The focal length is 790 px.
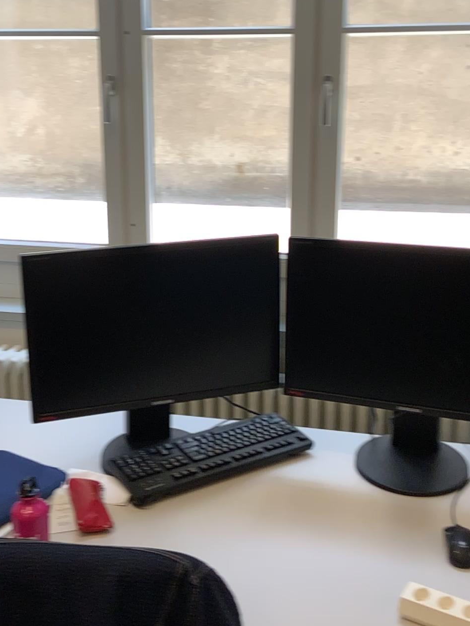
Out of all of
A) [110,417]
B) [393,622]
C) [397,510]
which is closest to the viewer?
[393,622]

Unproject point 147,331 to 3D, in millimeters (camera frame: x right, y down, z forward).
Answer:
(-188, 40, 1711)

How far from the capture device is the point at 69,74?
4.75 metres

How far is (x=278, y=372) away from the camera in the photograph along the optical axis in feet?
5.92

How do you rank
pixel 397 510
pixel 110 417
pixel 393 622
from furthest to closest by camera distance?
pixel 110 417 → pixel 397 510 → pixel 393 622

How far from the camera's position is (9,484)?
1.68 m

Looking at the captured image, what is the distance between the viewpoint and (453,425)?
1975 millimetres

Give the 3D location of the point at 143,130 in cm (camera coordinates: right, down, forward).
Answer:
(-29, -59, 253)

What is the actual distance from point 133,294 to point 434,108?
2.96 metres

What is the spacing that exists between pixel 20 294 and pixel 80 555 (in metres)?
0.74

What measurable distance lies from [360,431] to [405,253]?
32.5 inches

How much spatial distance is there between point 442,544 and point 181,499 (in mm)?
524

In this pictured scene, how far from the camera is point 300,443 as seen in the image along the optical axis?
74.6 inches

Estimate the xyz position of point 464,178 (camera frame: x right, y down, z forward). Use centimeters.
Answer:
(122, -71, 420)

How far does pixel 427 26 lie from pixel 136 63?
2.95 feet

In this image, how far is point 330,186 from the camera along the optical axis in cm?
250

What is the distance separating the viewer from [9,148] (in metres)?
4.70

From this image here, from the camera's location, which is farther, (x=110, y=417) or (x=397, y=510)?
(x=110, y=417)

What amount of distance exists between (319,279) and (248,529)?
1.76 ft

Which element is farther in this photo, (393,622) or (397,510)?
(397,510)

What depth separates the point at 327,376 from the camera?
1.77 m

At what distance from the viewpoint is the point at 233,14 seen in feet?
13.6
